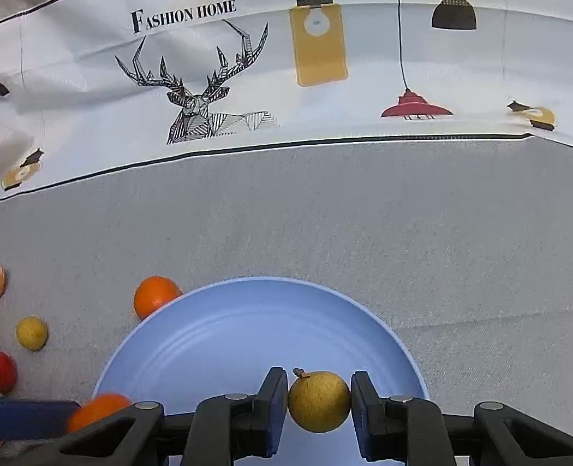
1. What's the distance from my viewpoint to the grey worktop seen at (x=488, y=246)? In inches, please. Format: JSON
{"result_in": 12}
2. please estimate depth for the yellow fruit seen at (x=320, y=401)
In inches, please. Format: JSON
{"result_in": 5}
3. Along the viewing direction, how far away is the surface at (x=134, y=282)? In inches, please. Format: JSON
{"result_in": 12}
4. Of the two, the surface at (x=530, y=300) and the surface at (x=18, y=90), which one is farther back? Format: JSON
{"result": "surface at (x=18, y=90)"}
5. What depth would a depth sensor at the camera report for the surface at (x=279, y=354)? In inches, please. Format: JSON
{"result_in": 10}
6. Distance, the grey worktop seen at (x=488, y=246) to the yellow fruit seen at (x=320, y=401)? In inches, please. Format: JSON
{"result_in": 9}
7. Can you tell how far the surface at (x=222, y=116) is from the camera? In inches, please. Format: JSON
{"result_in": 18}
